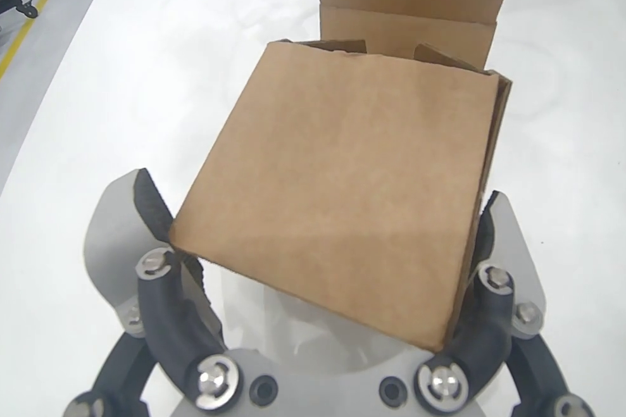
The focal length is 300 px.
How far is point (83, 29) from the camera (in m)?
0.30
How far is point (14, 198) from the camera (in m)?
0.21
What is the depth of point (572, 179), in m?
0.16
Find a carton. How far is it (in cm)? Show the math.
Position in the image: (340, 185)
Opposite edges: (249, 79), (486, 176)
Size in pixels = sqrt((486 - 249)^2 + (176 - 79)^2) = 256 px
Physical size: about 8.0 cm
Distance = focal length * physical size / size in pixels = 300 * 8.0 / 256 = 9.4 cm
